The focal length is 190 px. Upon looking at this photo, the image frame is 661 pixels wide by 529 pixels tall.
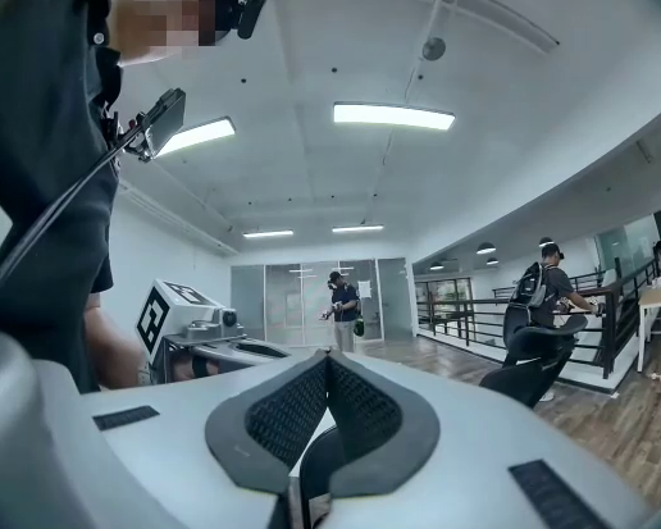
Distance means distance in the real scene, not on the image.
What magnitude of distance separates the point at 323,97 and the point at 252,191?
2.609 meters

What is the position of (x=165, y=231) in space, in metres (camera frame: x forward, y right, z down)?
(3.228, -3.402, -0.654)

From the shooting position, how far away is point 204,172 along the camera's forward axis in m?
3.117

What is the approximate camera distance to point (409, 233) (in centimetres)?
531.9

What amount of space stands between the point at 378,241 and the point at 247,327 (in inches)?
174.33

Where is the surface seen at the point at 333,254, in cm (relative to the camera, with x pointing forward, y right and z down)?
(533.9, 9.1, -28.4)

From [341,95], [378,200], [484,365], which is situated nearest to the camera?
[341,95]

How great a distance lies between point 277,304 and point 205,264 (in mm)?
2183

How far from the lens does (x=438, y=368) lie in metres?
2.635

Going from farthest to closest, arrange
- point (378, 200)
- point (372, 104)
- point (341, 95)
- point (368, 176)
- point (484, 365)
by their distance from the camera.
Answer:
point (378, 200) → point (368, 176) → point (484, 365) → point (341, 95) → point (372, 104)

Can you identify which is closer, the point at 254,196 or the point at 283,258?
the point at 254,196

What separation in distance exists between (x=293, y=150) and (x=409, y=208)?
11.551 feet

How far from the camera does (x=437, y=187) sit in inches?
150.05

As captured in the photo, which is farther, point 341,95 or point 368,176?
point 368,176

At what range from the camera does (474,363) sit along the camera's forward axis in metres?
2.500

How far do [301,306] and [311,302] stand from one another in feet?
0.990

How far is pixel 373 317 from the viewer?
16.501 feet

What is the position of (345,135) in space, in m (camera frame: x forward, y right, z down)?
(2.621, 0.232, -1.998)

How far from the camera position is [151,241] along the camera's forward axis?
113.19 inches

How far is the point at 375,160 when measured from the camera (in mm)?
3210

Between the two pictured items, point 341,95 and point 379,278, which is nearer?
point 341,95

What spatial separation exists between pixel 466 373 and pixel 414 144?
365.8cm

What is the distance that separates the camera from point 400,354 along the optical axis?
3589 millimetres
